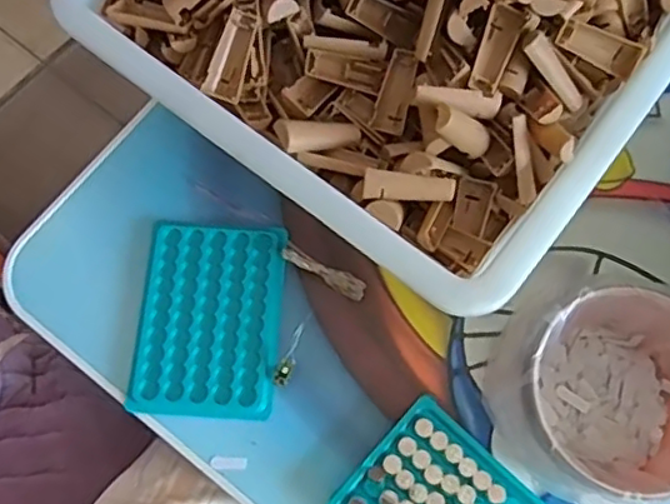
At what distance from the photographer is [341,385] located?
48.3cm

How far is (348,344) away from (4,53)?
0.942 m

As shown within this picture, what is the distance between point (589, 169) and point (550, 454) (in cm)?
15.5

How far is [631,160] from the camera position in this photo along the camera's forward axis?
520mm

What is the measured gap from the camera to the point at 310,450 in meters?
0.473

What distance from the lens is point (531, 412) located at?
0.402 metres

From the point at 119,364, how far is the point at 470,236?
24.1cm

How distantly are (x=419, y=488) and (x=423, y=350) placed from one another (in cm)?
8.8

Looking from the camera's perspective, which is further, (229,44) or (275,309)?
(275,309)

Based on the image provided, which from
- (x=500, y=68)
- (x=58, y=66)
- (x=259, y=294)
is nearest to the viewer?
(x=500, y=68)

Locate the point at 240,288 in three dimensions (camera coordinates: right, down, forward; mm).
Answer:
(-64, 25, 496)

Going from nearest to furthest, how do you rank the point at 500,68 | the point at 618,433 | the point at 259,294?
the point at 500,68 → the point at 618,433 → the point at 259,294

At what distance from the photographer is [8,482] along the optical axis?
21.14 inches

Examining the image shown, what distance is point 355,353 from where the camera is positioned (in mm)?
487

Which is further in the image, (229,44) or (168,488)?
(168,488)

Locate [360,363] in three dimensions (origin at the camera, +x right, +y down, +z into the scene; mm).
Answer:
(17, 74, 485)

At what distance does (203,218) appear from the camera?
52.3 centimetres

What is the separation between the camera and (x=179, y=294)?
1.623ft

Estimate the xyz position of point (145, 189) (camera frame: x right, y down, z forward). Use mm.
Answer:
(-136, -45, 524)

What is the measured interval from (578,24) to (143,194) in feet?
1.023

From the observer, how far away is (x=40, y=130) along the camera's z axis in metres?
1.148

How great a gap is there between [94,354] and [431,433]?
0.226 metres
